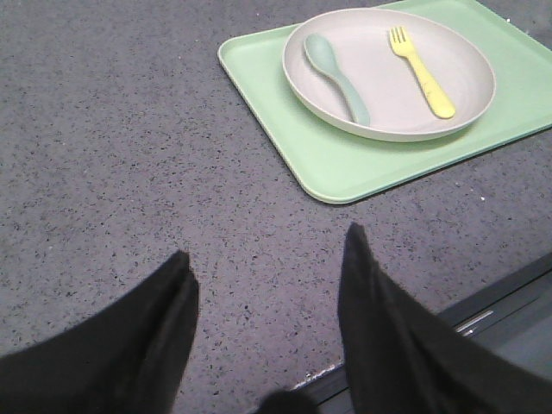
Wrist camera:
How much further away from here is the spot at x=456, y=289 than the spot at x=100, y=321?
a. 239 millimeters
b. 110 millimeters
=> a. 239 millimeters
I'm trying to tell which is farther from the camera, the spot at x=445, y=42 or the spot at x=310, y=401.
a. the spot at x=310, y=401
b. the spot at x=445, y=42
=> b. the spot at x=445, y=42
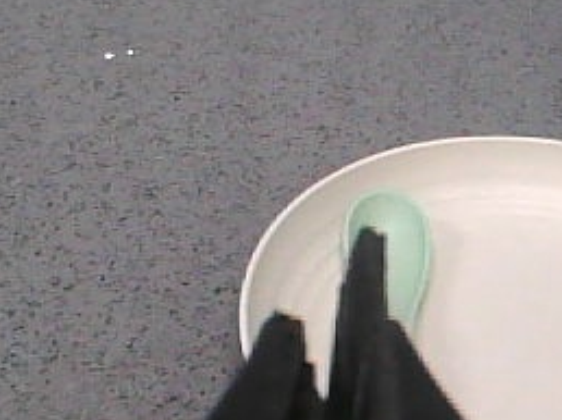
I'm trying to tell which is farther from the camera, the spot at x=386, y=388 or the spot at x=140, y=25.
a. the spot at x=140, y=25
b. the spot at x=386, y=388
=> a. the spot at x=140, y=25
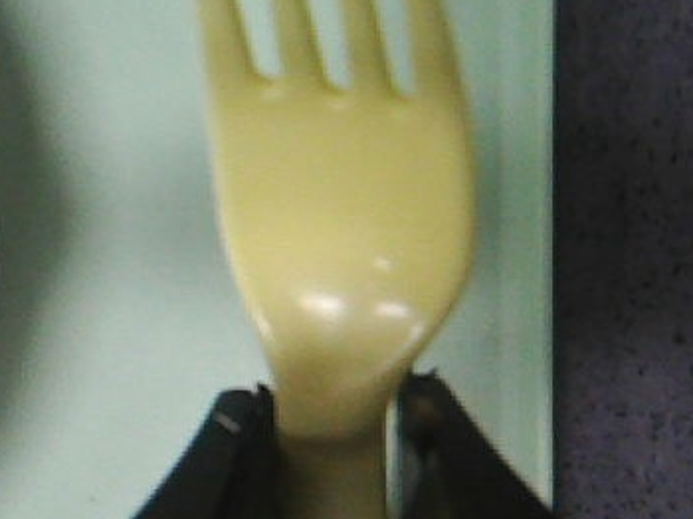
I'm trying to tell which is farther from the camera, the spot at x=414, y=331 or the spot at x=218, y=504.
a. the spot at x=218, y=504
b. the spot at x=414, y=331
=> b. the spot at x=414, y=331
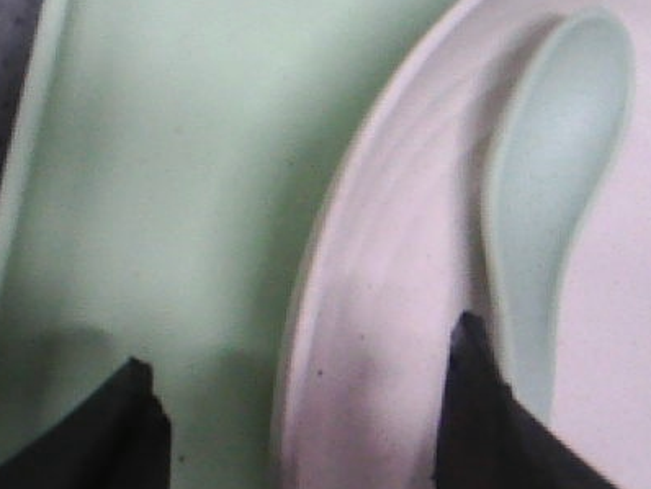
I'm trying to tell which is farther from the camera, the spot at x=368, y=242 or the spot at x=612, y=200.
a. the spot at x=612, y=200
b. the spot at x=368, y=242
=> a. the spot at x=612, y=200
